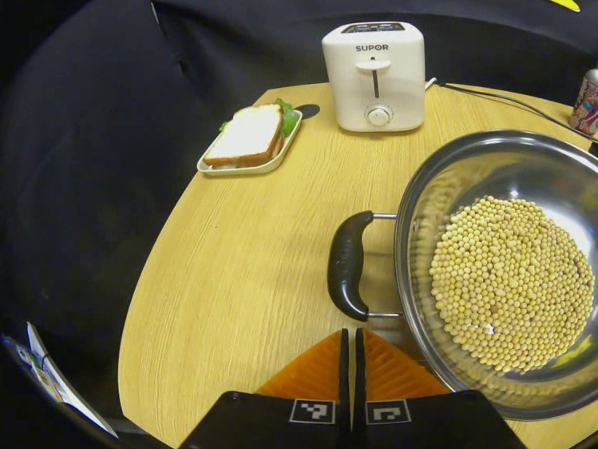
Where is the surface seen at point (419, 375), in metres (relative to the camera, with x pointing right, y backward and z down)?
(0.045, -0.080, 0.072)

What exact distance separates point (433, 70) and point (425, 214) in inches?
17.28

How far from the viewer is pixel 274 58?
0.45 meters

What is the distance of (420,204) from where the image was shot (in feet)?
0.50

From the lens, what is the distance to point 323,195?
26.4 centimetres

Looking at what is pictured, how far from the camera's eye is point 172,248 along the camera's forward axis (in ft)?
0.93

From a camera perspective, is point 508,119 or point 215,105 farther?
point 215,105

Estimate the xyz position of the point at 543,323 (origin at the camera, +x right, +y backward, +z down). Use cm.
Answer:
(18.2, -11.5, 9.1)

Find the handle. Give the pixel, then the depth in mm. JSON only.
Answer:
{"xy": [348, 265], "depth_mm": 142}

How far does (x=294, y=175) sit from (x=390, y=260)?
0.526 ft

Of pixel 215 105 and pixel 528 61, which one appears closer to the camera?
pixel 528 61

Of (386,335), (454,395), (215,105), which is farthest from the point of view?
(215,105)

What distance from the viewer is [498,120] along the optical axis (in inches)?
10.49

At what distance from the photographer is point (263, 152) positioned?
288mm

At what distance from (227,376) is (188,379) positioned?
0.160ft

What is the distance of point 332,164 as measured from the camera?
0.948 ft

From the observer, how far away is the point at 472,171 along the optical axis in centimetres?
17.1

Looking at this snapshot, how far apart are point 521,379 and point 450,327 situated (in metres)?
0.08
